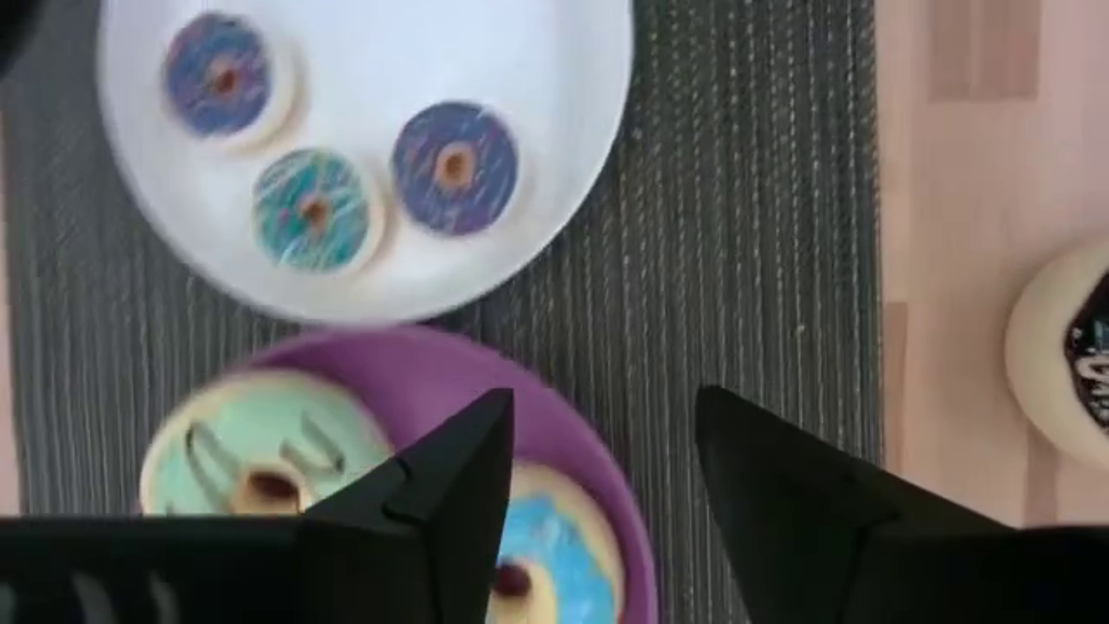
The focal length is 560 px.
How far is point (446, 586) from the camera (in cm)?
6.6
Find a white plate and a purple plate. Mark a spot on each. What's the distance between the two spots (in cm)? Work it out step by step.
White plate: at (529, 58), depth ≈ 21.3 cm
Purple plate: at (418, 371), depth ≈ 21.0 cm
Gap across the image ≈ 12.6 cm
Depth gap = 21.3 − 21.0 = 0.3 cm
Straight-line distance = √(gap across the image² + depth gap²) = √(12.6² + 0.3²) = 12.6 cm
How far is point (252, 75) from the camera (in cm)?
20.5
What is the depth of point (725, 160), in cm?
21.2
